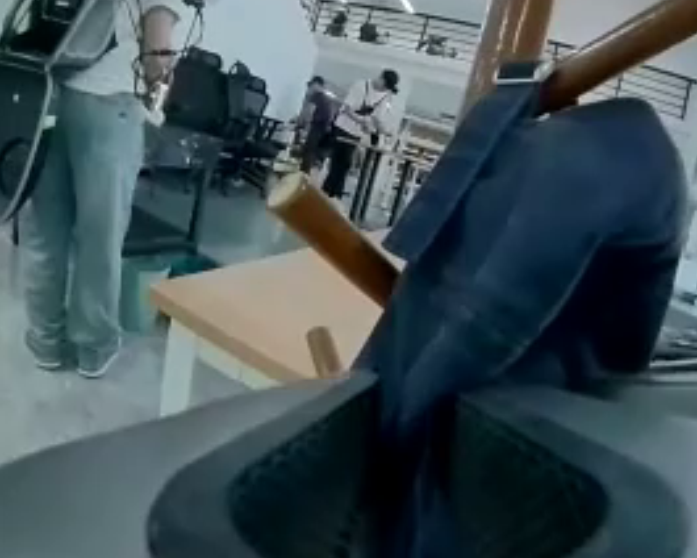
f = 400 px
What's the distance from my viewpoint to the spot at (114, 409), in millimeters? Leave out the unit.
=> 1340
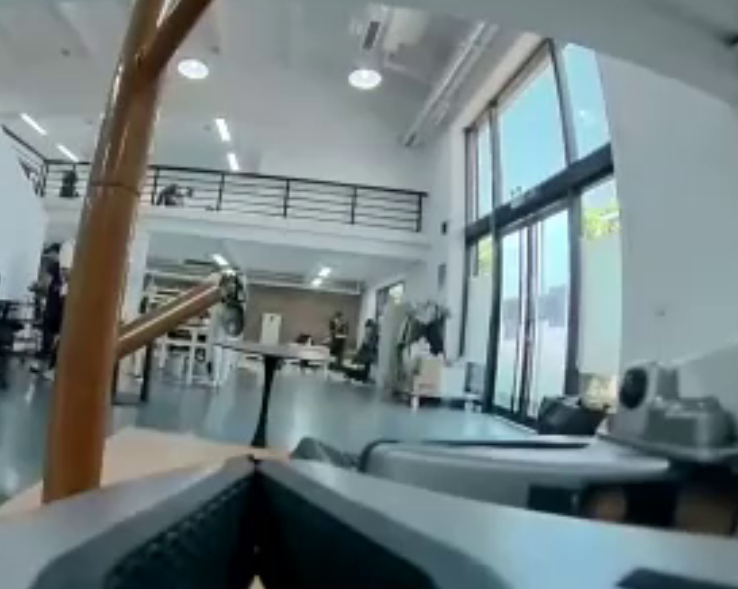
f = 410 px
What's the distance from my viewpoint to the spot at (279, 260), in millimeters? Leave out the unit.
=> 5989
